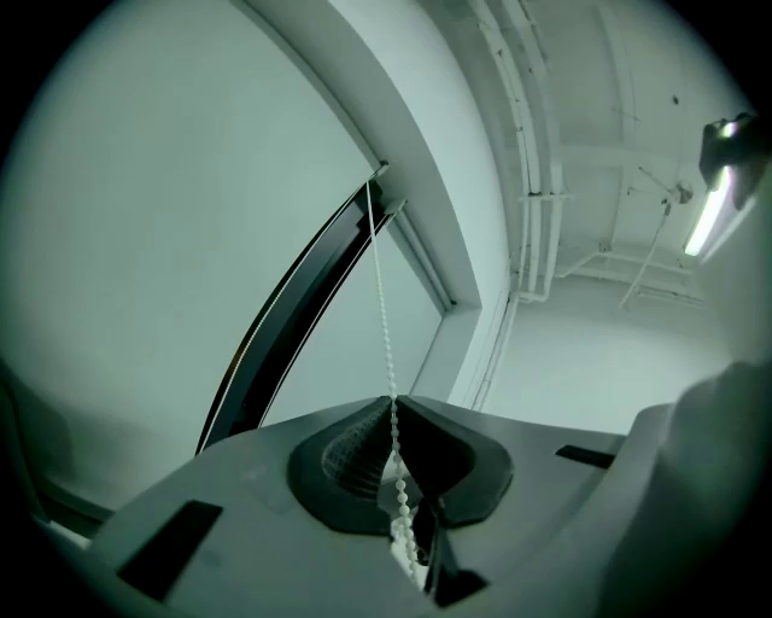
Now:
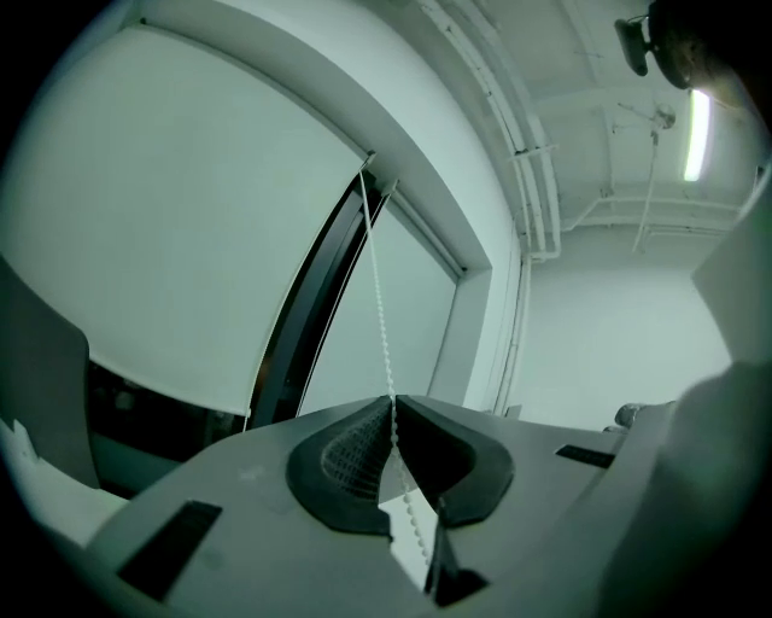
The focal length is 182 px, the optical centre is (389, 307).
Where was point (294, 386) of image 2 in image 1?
[251, 409]
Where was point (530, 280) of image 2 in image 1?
[513, 318]
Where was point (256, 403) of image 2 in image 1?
[210, 423]
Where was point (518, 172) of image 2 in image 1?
[526, 212]
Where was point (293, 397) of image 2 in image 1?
[249, 420]
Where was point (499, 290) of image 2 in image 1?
[484, 328]
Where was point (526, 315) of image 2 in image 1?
[503, 352]
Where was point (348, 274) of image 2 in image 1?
[329, 297]
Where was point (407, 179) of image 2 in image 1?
[415, 200]
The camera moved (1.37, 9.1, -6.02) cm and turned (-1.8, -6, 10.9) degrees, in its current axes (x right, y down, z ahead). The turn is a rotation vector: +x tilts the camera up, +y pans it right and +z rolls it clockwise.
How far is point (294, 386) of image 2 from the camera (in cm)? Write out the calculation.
In image 1: (251, 409)
Lens distortion: too large to triangulate
Estimated depth ≈ 52.1 cm
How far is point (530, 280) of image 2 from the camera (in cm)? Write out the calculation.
In image 1: (513, 318)
Lens distortion: too large to triangulate
Estimated depth ≈ 191.2 cm
